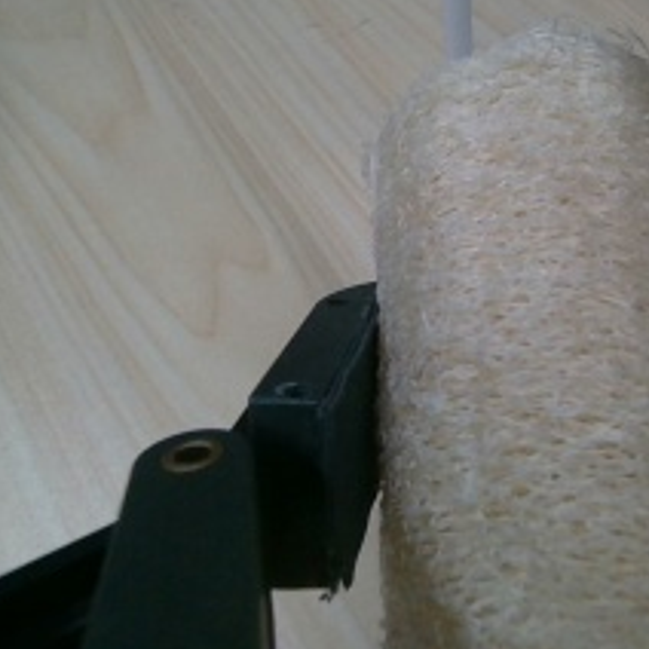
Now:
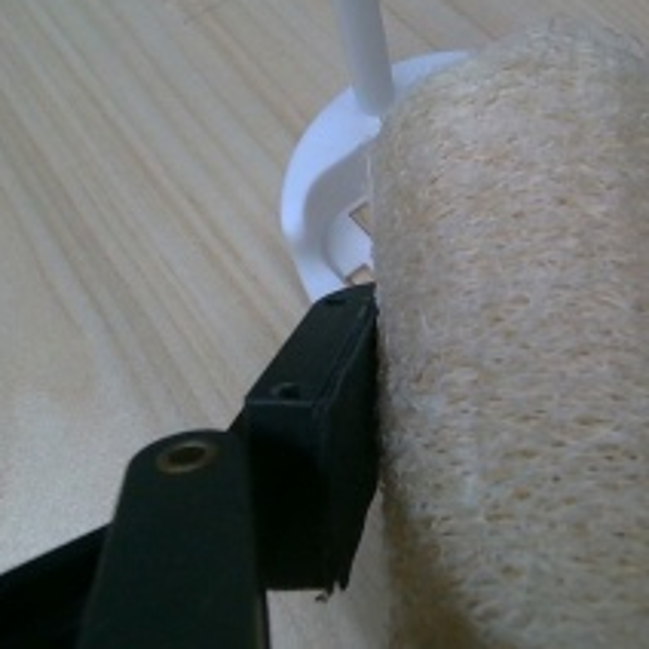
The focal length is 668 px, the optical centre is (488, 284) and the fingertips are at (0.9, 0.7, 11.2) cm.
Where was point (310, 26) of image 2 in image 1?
[409, 48]
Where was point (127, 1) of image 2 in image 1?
[284, 27]
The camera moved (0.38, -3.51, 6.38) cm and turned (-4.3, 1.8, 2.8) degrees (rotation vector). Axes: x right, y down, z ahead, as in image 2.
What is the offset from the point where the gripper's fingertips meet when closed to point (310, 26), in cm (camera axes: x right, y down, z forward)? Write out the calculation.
Same point in image 1: (409, 48)
Lens distortion: small
With the camera's turn undone = (409, 48) rotated by (4.3, -1.8, -2.8) degrees = (372, -6)
Parallax in x = 372 - 310 = 62 px
Pixels from centre = 372 - 488 = -116 px
Depth = (focal length * move right - pixels from centre * move ahead) / parallax = (668 * 0.38 - (-116) * 6.38) / 62 = (253.84 - (-740.08)) / 62 = 993.92 / 62 = 16.0 cm
Right of the camera = (x - centre x) * depth / focal length = (310 - 488) * 16.0 / 668 = -4.3 cm
Down from the camera = (y - centre y) * depth / focal length = (26 - 284) * 16.0 / 668 = -6.2 cm
Offset = (right, down, depth) - fingertips = (-4.3, -6.2, 16.0) - (0.9, 0.7, 11.2) = (-5.2, -6.9, 4.8) cm
Between the fingers? no
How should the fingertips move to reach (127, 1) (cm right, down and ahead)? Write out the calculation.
Same point in image 1: (284, 27)
Lens distortion: small
With the camera's turn undone = (284, 27) rotated by (4.3, -1.8, -2.8) degrees = (240, -24)
Parallax in x = 240 - 127 = 113 px
Pixels from centre = 240 - 488 = -248 px
Depth = (focal length * move right - pixels from centre * move ahead) / parallax = (668 * 0.38 - (-248) * 6.38) / 113 = (253.84 - (-1582.24)) / 113 = 1836.08 / 113 = 16.2 cm
Right of the camera = (x - centre x) * depth / focal length = (127 - 488) * 16.2 / 668 = -8.8 cm
Down from the camera = (y - centre y) * depth / focal length = (1 - 284) * 16.2 / 668 = -6.9 cm
Offset = (right, down, depth) - fingertips = (-8.8, -6.9, 16.2) - (0.9, 0.7, 11.2) = (-9.7, -7.6, 5.0) cm
Between the fingers? no
